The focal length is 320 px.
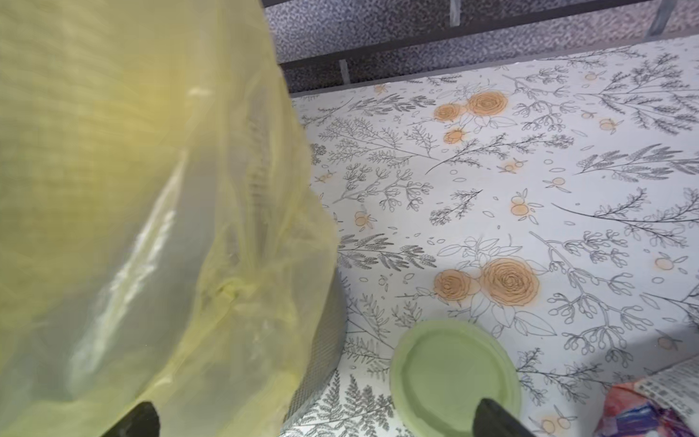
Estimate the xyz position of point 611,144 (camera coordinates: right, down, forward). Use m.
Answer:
(0.228, -0.060, 0.317)

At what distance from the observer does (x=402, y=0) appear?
43.2 centimetres

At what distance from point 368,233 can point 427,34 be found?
0.291 metres

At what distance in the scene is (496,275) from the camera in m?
0.270

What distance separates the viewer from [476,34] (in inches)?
17.66

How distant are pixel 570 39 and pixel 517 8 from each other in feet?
0.242

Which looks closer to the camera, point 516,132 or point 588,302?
point 588,302

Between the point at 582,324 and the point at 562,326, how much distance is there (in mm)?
12

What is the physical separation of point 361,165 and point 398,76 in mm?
185

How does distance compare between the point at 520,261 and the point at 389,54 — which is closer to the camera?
the point at 520,261

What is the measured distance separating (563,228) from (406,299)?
136 mm

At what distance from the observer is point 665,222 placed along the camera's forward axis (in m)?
0.268

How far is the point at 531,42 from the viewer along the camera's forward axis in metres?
0.444

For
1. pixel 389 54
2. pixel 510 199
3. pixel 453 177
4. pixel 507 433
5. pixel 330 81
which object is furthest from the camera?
pixel 330 81

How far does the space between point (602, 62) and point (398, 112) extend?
0.686 ft

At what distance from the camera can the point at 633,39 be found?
1.296 ft

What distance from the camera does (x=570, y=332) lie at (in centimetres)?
23.6

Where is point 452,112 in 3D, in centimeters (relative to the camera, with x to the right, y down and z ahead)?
(11.4, -11.2, 39.0)

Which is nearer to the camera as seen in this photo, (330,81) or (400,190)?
(400,190)

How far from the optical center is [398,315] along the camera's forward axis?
267 mm

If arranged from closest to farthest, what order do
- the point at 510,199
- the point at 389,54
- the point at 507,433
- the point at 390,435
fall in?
the point at 507,433
the point at 390,435
the point at 510,199
the point at 389,54

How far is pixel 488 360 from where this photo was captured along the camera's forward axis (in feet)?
0.739

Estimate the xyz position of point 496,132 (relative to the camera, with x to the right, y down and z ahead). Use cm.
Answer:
(14.8, -8.1, 35.6)
